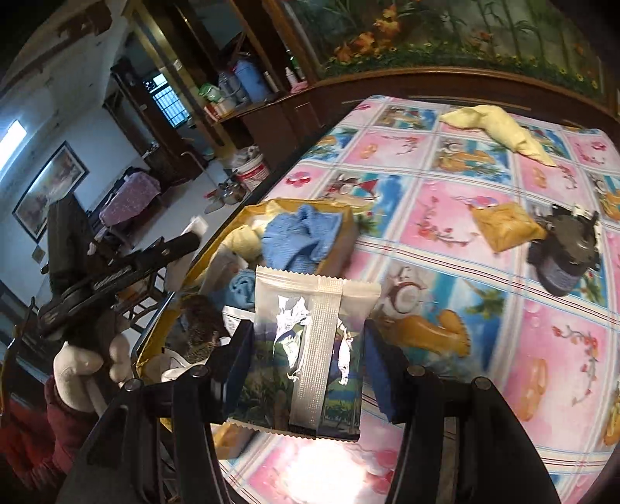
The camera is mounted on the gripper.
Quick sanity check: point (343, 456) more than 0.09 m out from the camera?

yes

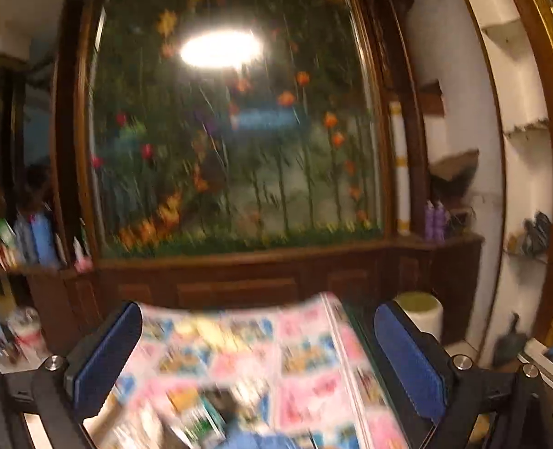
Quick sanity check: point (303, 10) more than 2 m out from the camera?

no

